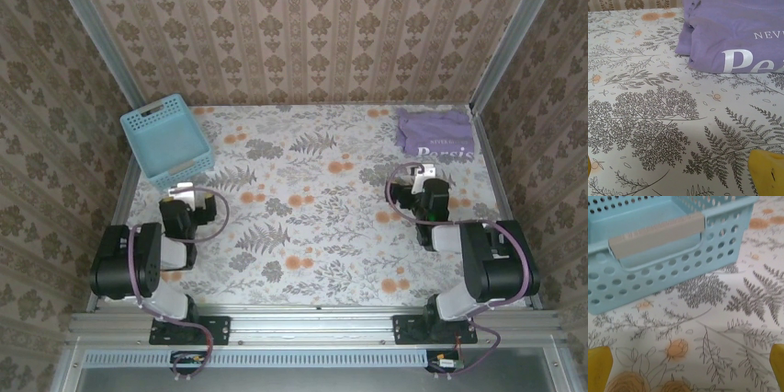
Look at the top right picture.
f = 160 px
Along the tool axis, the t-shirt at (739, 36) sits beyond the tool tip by 153 mm.
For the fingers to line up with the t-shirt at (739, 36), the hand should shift 96 mm right.
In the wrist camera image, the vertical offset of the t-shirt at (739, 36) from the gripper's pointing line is 56 mm up.
